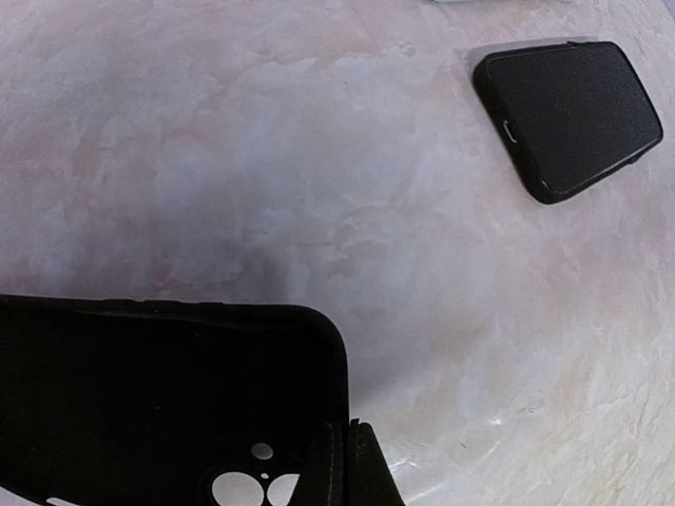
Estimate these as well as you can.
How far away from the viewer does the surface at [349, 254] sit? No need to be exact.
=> ~0.13 m
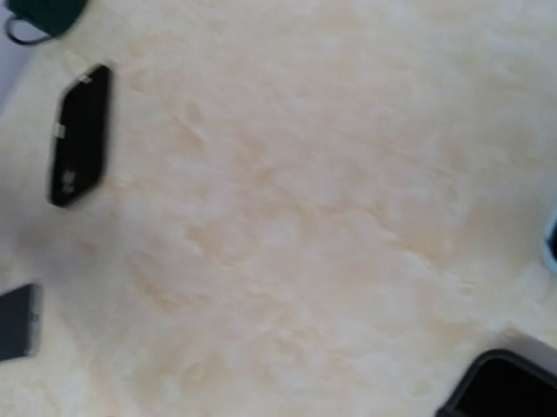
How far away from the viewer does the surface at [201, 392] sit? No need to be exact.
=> ~0.26 m
